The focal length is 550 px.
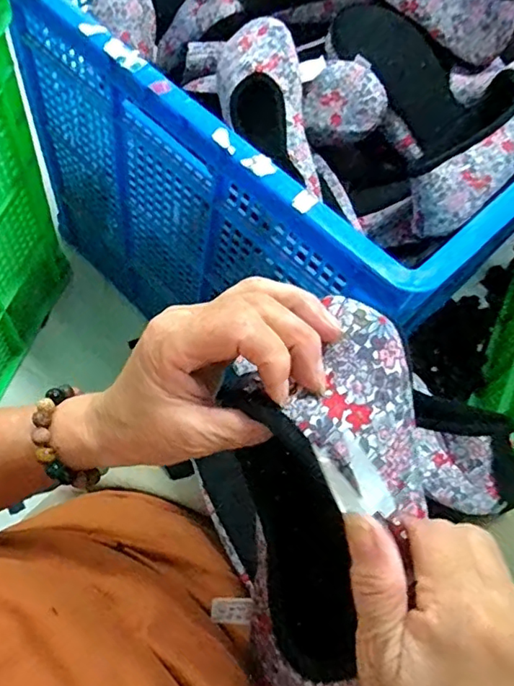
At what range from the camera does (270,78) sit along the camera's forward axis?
0.652 metres

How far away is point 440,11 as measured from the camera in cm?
74.1

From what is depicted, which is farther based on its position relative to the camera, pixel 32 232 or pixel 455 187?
pixel 32 232

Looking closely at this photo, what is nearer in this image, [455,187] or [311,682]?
[311,682]

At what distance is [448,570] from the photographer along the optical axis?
0.215 metres

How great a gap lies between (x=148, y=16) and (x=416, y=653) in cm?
86.3

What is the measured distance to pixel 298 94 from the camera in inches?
25.97

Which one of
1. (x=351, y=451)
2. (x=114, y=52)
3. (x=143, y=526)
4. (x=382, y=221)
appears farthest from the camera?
(x=382, y=221)

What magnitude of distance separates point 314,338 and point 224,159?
0.379 meters

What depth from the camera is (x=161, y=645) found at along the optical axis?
27.3cm

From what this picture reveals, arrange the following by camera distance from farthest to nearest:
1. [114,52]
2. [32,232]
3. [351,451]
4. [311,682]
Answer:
[32,232]
[114,52]
[311,682]
[351,451]

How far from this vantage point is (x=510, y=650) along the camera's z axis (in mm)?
196

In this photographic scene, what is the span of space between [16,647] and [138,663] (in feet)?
0.191

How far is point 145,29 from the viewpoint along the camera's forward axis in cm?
80.9

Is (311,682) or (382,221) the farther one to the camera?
(382,221)

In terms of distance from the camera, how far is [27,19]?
2.356 feet

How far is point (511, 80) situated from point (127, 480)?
612mm

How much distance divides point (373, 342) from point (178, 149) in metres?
0.482

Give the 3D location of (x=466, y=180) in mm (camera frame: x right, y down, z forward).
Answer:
(217, -168, 647)

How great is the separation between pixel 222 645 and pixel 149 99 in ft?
1.779

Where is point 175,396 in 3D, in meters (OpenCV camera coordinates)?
(-0.037, 0.025, 0.243)

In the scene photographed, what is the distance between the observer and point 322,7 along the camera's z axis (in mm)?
808

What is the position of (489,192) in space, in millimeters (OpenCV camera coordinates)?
(243, -157, 655)
